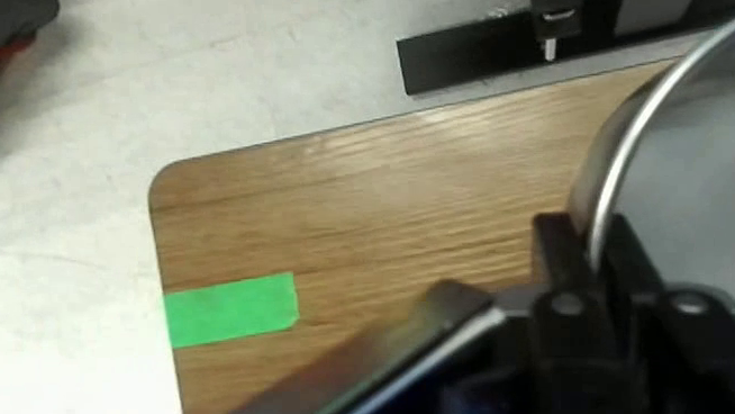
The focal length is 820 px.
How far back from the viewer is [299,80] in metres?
1.069

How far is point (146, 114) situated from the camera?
1115mm

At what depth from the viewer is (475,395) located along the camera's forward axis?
119mm

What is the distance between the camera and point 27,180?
115.0 cm

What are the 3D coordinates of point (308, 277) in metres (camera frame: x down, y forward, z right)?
(0.030, 0.361, -0.025)

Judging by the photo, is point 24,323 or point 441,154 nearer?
point 441,154

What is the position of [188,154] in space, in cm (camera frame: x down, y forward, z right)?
(-6.9, 110.1, -23.1)

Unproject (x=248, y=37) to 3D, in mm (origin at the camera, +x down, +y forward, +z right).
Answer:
(-220, 1085, -152)

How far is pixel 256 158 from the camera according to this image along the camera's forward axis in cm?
36.7

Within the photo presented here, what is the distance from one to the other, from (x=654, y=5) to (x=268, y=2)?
0.507m

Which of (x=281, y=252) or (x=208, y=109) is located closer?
(x=281, y=252)

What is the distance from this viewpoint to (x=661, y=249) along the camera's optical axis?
0.213m

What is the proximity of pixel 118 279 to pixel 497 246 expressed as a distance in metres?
0.862

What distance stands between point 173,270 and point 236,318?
0.036 metres

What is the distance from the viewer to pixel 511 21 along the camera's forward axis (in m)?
0.994

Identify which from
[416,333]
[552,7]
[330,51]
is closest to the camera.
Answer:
[416,333]

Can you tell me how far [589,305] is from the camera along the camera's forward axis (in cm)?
12.6

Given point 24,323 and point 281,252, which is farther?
point 24,323

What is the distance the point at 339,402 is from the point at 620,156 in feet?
0.261

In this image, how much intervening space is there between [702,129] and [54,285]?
1.058 metres

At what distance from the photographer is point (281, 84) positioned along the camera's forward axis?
1074 mm

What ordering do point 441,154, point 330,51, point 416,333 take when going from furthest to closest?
point 330,51 > point 441,154 > point 416,333

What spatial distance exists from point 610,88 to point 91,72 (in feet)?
3.061
